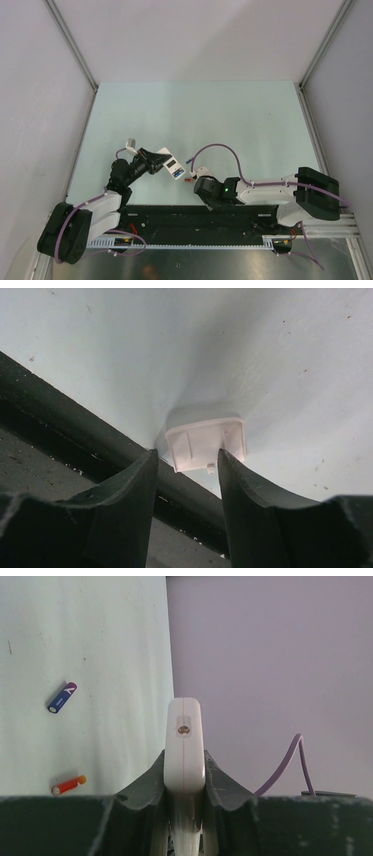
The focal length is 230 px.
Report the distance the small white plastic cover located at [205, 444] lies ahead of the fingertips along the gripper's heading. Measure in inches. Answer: 0.2 inches
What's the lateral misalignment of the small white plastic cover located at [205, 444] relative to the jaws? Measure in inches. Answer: Right 0.5 inches
